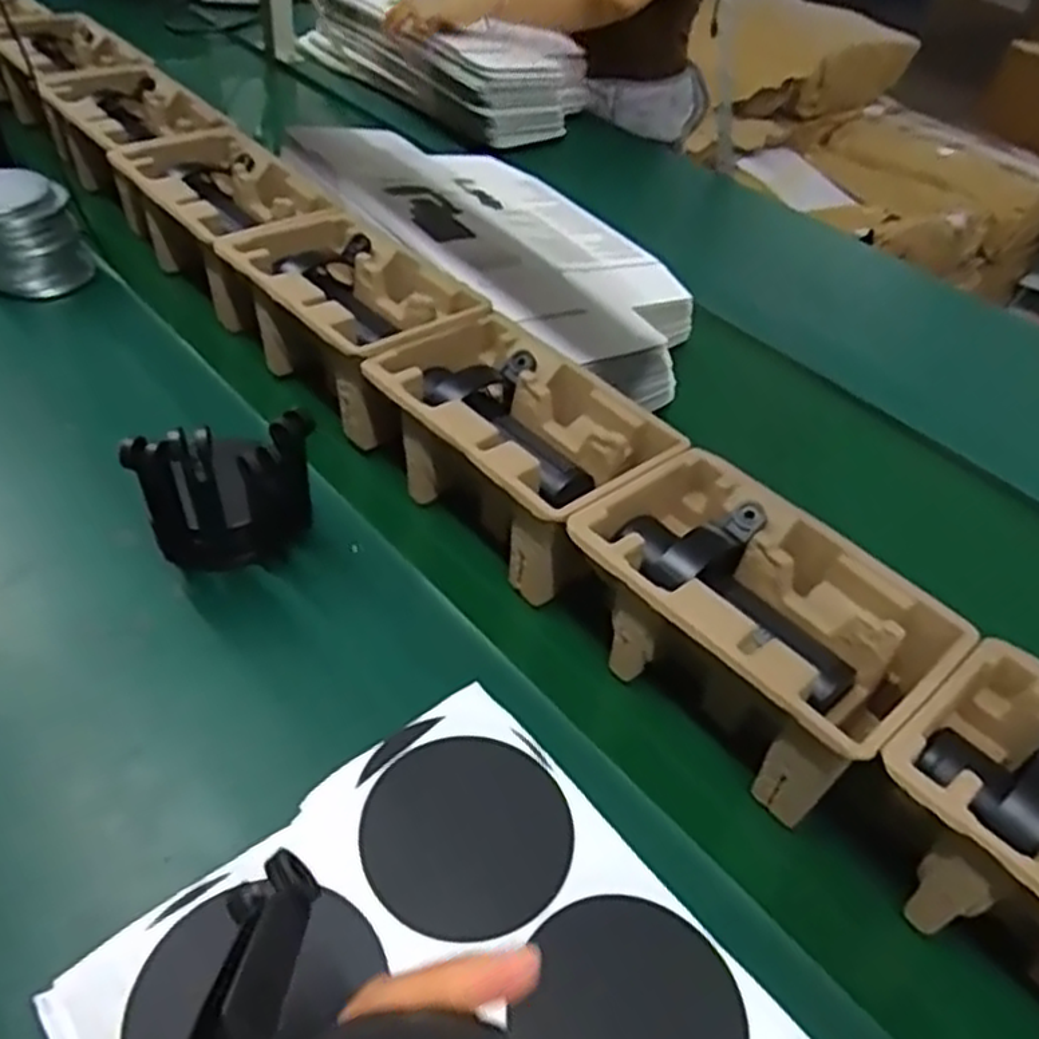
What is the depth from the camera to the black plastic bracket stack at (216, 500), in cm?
60.2
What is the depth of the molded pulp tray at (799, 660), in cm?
57.6
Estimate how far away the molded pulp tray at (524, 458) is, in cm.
68.8
